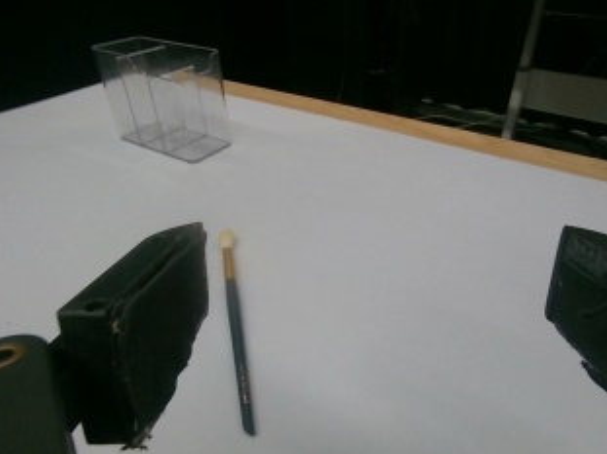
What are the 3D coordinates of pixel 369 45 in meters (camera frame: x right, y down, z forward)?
(0.261, -0.710, 1.642)

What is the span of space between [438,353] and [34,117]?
578 millimetres

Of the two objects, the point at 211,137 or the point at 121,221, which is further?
the point at 211,137

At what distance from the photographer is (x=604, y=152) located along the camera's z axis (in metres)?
1.71

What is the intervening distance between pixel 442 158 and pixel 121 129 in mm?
355

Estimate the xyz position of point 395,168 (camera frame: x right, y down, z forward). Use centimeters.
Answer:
(9.2, -5.8, 41.9)

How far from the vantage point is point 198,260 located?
0.288ft

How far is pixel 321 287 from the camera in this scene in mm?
287

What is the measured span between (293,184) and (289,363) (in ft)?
0.66

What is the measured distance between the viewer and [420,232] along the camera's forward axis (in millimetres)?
330

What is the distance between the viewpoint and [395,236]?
1.074 ft

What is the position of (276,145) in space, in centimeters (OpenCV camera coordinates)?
(-2.9, -9.1, 47.5)

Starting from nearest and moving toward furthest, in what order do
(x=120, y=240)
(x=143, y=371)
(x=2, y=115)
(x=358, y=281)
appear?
(x=143, y=371) < (x=358, y=281) < (x=120, y=240) < (x=2, y=115)

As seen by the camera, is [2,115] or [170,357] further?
[2,115]

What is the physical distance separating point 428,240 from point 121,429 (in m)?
0.28

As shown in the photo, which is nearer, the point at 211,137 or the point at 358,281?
the point at 358,281

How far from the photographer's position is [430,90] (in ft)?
7.38

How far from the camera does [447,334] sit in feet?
0.81

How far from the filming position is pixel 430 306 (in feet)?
0.87

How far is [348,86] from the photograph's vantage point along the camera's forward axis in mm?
1715

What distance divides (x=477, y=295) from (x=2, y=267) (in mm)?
336

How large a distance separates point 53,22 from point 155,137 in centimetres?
60.8

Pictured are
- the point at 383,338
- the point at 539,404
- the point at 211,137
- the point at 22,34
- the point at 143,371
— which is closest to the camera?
the point at 143,371
